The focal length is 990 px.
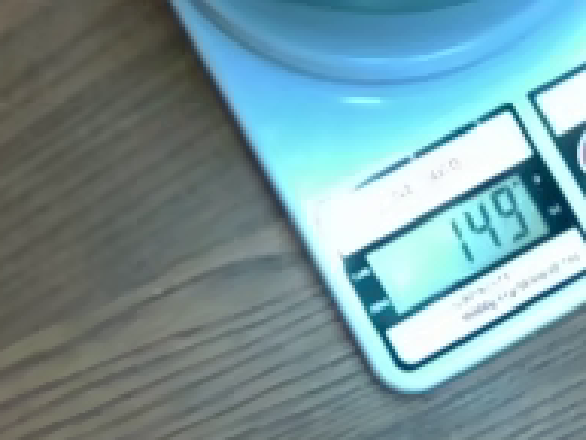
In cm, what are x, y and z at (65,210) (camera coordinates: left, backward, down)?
(7.2, -31.9, -0.3)

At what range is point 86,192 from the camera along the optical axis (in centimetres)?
32.1

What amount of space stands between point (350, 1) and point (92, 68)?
11.3cm

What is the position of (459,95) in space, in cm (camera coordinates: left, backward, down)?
(-5.0, -29.6, -3.7)

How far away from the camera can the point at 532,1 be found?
0.922 ft

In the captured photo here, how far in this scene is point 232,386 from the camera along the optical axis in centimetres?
30.1

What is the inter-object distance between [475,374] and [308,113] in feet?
0.307

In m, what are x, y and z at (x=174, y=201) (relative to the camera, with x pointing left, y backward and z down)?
(0.037, -0.317, -0.006)

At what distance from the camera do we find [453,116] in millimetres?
295

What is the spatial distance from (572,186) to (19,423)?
0.597 ft

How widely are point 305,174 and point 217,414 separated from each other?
0.254 feet

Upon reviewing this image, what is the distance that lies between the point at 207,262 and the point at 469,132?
0.296 feet

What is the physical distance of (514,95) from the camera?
29.5cm

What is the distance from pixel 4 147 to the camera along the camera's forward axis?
32.7 centimetres

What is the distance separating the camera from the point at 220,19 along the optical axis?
29.6 centimetres

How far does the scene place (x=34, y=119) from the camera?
328 mm

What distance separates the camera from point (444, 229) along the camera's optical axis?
0.290 metres
